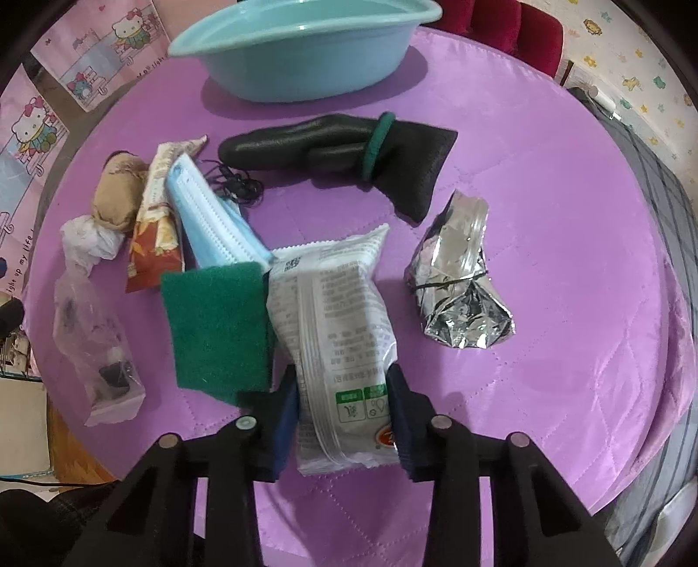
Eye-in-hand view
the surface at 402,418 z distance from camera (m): 0.081
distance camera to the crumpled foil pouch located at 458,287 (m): 0.116
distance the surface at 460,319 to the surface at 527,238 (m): 0.094
